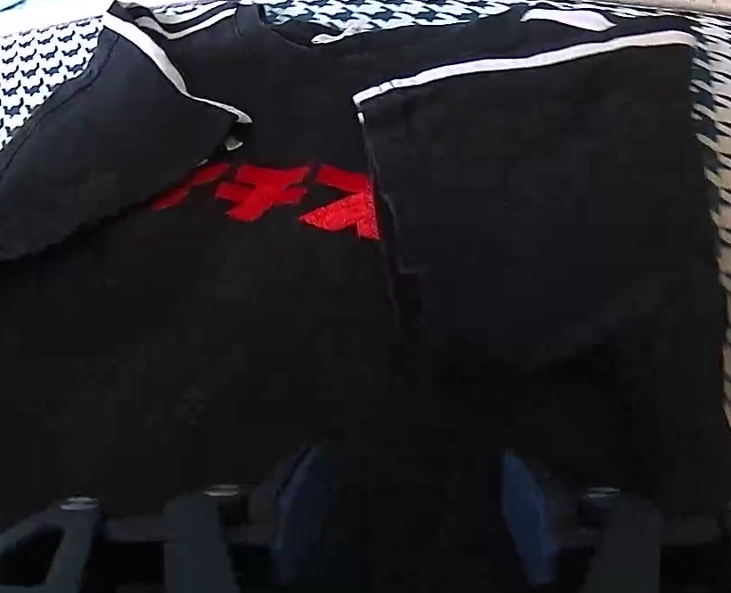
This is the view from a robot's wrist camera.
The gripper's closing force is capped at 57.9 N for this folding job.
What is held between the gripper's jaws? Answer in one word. Nothing
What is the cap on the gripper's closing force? 57.9 N
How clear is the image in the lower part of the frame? The lower part is dark and blurry, so little detail shows there.
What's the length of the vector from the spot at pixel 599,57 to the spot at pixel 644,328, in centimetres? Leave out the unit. 13.8
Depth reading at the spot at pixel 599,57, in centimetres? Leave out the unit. 26.2
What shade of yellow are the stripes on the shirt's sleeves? The stripes are white, not yellow.
